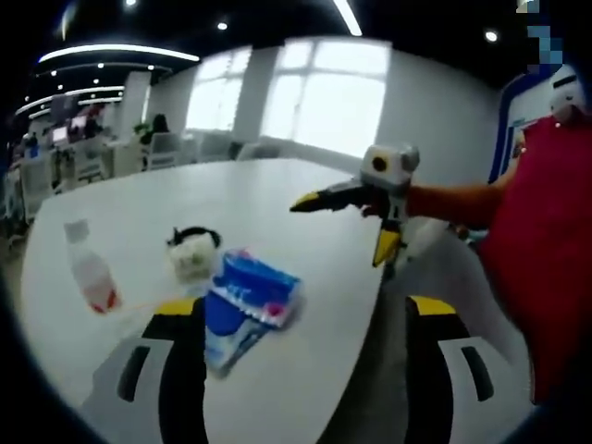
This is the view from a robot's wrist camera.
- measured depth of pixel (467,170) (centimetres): 171
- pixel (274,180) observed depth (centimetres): 105
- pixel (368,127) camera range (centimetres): 221
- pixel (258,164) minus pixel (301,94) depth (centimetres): -101
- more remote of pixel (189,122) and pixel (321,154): pixel (189,122)
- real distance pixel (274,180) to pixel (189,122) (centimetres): 407
